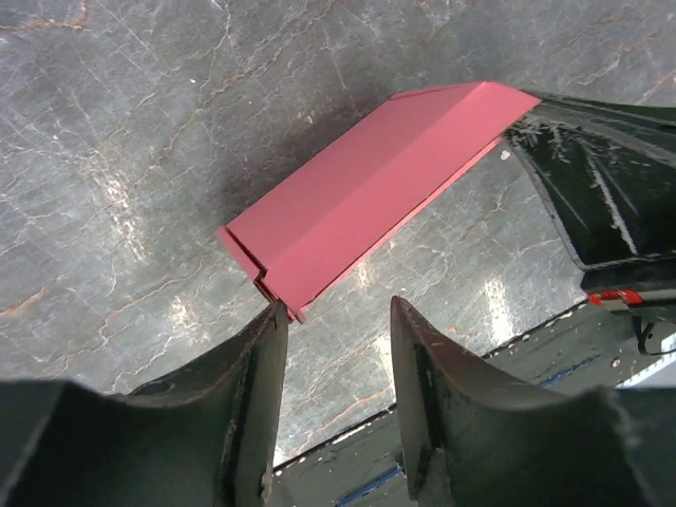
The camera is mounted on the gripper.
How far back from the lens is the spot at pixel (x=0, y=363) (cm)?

21.5 cm

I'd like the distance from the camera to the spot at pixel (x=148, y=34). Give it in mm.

192 mm

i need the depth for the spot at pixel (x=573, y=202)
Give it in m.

0.173 m

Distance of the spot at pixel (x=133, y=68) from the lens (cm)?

19.4 cm

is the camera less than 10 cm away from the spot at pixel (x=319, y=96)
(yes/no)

no

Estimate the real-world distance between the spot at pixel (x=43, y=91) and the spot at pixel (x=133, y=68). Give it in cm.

4.0 cm

